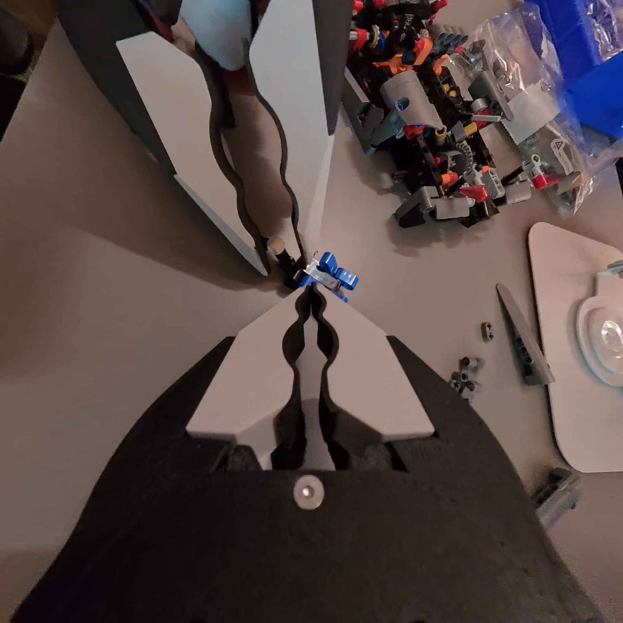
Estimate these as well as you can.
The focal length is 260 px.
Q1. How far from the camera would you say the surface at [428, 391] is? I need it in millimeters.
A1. 75 millimeters.

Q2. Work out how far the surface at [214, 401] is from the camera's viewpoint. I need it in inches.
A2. 2.8 inches.

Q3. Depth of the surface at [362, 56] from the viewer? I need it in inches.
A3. 8.5 inches.

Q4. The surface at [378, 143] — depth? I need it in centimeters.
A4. 20.0 centimeters.

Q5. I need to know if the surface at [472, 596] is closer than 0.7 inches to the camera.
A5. No.

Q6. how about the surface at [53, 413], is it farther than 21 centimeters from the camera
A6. No.

